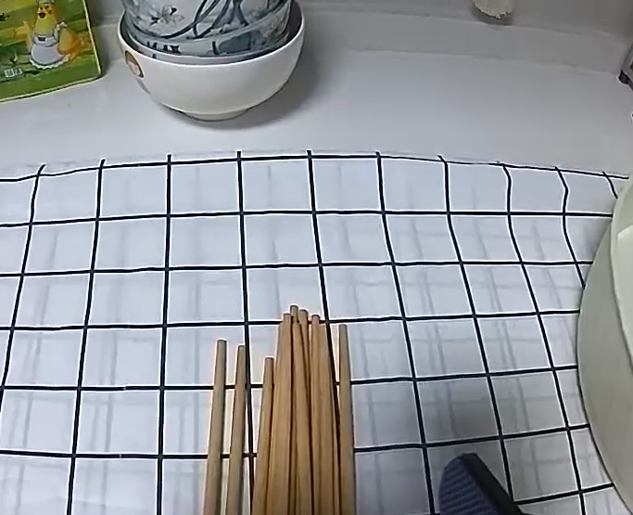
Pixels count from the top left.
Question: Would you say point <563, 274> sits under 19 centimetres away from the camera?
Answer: no

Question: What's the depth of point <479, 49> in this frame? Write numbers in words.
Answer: fifty-two centimetres

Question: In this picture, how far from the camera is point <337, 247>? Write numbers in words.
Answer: thirty-six centimetres

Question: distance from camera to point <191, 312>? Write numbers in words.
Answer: thirty-two centimetres

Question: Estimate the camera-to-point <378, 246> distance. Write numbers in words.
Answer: thirty-seven centimetres

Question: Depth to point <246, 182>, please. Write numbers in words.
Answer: thirty-seven centimetres

